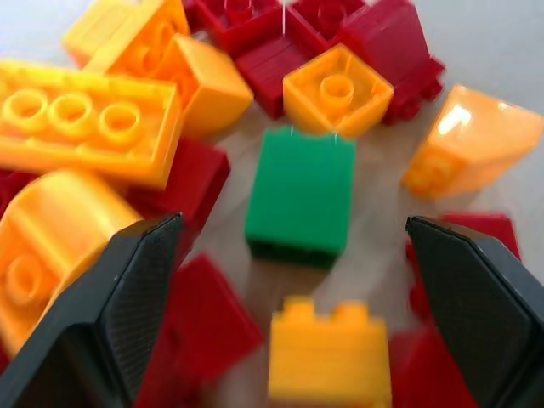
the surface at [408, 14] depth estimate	127 mm
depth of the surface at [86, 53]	126 mm
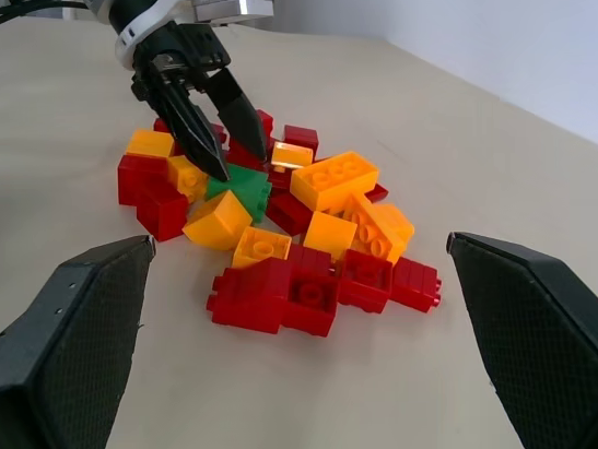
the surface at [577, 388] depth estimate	64 mm
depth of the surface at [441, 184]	429 mm
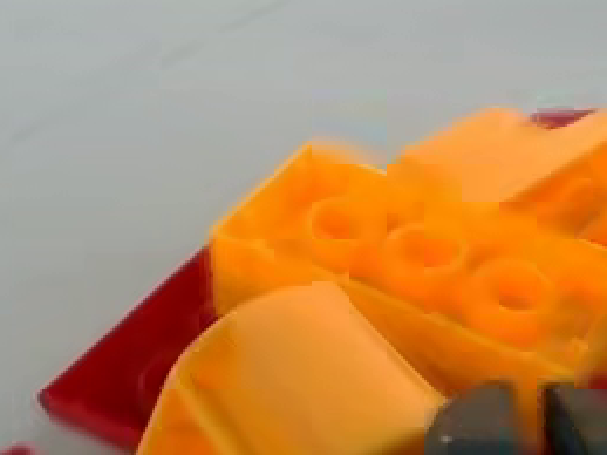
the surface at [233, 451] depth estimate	112 mm
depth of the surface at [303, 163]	163 mm
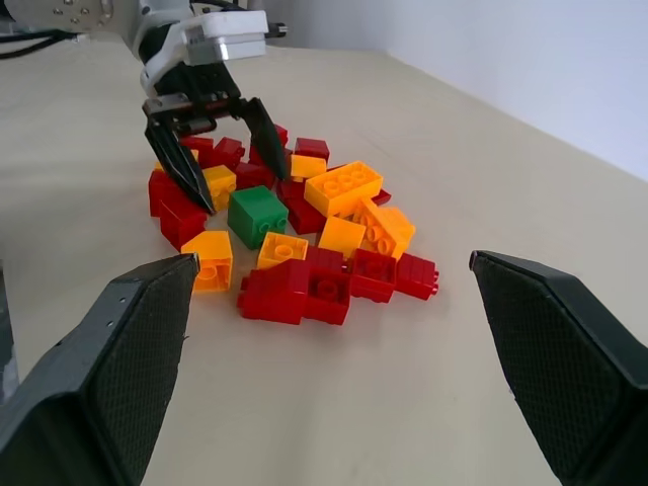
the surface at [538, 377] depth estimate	74 mm
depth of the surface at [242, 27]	218 mm
